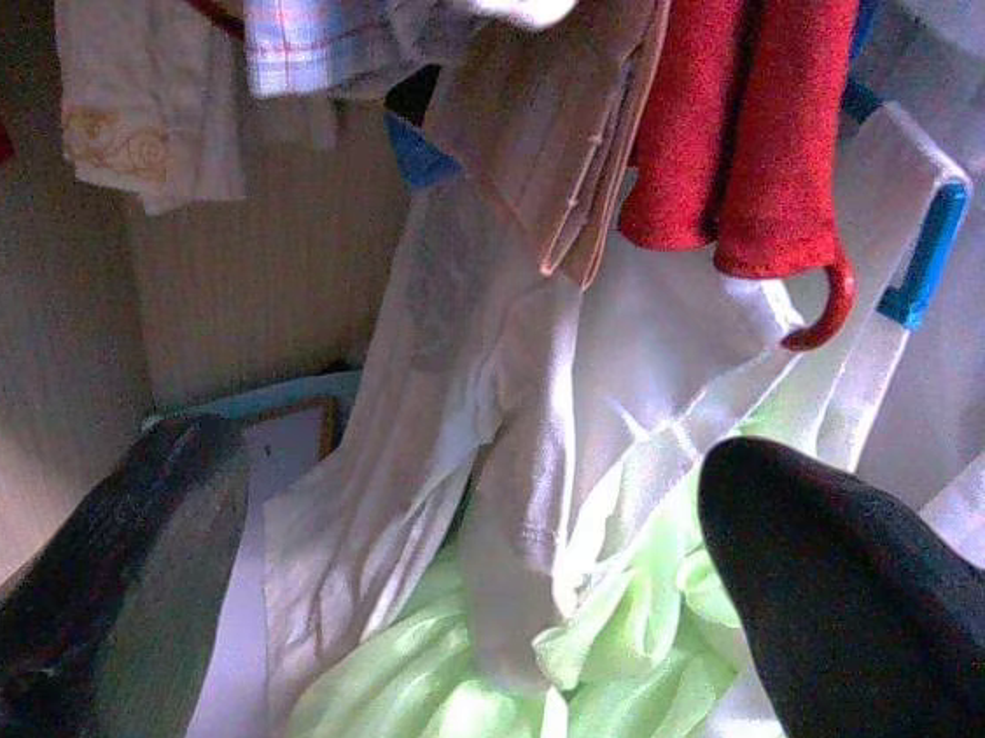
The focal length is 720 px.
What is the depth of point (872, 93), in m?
0.213
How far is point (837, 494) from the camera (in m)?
0.076
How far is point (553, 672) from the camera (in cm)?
27.7
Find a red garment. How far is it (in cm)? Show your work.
Position in the image: (737, 130)
Opposite edges: (640, 172), (832, 174)
Size in pixels = sqrt((832 - 640)^2 + (174 - 172)^2) = 192 px
Real size ≈ 4.2 cm
Depth = focal length * real size / size in pixels = 720 * 4.2 / 192 = 15.8 cm
